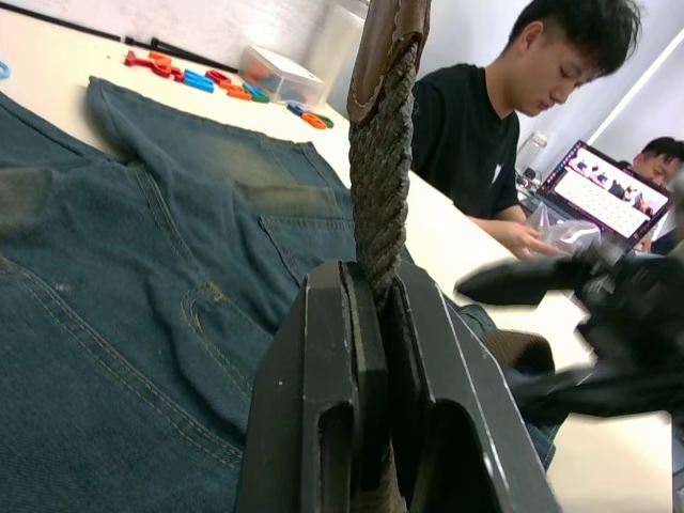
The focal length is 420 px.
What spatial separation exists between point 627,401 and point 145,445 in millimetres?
206

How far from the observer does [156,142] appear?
0.374 m

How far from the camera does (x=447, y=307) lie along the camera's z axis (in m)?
0.070

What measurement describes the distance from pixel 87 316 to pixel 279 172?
0.295m

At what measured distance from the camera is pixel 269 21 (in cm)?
72.0

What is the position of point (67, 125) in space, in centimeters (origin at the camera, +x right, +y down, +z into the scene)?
(-22.7, -10.6, 34.2)

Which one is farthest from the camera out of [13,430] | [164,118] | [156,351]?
[164,118]

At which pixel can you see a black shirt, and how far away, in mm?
(481, 134), 942 mm

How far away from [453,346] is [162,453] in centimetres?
15.9

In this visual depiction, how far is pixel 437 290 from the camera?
73 mm

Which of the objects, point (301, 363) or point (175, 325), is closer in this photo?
point (301, 363)

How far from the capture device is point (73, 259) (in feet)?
0.761

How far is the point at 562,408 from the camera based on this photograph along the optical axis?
17.9 centimetres

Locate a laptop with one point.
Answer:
(600,192)

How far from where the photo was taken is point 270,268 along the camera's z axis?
31.0 cm

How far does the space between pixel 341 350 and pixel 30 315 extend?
0.196 meters

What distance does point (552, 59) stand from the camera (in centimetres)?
85.2

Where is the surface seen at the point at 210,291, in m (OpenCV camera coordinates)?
(-0.083, 0.024, 0.263)

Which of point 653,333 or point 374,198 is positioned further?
point 653,333
